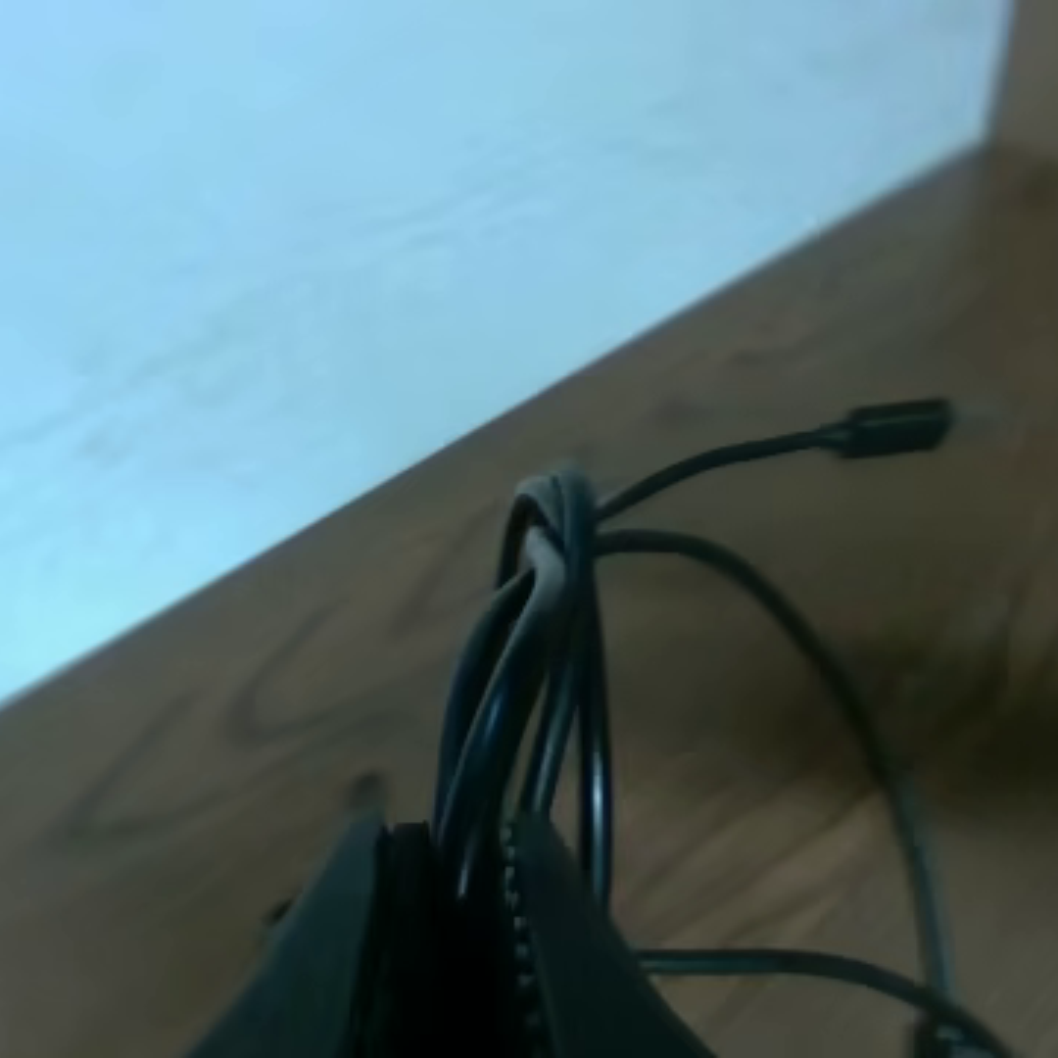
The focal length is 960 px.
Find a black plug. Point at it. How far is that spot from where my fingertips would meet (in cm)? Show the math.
Where the fingertips would meet: at (441, 868), depth ≈ 9.5 cm
Black plug: at (886, 427), depth ≈ 58.2 cm
Forward = object depth − fingertip depth = 58.2 − 9.5 = 48.7 cm
Right of the fingertips ≈ 26.7 cm
Down from the fingertips ≈ -9.7 cm
Straight-line distance = √(forward² + right² + down²) = √(48.7² + 26.7² + (-9.7)²) = 56.4 cm
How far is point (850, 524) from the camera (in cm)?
52.7
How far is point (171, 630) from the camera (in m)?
0.542
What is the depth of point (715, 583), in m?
0.510
